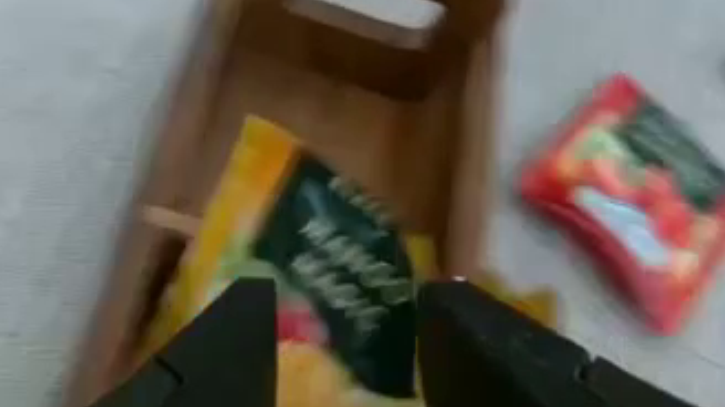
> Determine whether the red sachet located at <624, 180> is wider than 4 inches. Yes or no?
No.
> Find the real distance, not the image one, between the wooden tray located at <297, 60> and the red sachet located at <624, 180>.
It comes to 4.6 inches.
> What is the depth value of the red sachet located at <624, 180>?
It's about 9.3 inches away.
